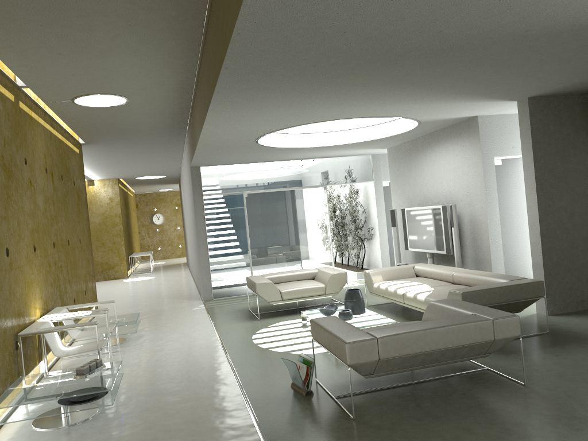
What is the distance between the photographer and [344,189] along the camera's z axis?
13.1 metres

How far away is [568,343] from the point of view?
510cm

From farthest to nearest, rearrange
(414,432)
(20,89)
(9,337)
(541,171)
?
(541,171) → (20,89) → (9,337) → (414,432)

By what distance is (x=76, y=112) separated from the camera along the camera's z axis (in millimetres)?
7297

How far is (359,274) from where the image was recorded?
1116 centimetres

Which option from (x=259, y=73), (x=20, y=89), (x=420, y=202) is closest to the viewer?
(x=259, y=73)

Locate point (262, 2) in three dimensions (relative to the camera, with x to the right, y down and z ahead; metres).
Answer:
(-0.17, -1.18, 2.75)

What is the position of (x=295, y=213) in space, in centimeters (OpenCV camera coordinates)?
(3, -15, 1067)

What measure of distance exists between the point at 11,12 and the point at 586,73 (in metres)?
5.36

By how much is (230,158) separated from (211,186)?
106cm

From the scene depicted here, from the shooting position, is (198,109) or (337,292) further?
(337,292)

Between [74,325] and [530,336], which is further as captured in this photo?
[530,336]

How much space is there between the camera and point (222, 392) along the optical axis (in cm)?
462

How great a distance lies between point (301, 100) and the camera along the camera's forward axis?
205 inches

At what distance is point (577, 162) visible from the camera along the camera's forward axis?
6406 millimetres

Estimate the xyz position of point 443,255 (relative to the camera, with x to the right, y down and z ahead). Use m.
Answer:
(2.51, 0.60, 8.58)

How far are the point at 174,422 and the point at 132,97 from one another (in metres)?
4.40

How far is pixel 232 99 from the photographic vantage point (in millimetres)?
4864

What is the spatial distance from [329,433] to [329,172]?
25.6ft

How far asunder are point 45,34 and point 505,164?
6212 millimetres

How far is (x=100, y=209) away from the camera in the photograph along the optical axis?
16.5 m

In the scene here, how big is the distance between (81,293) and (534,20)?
761 cm
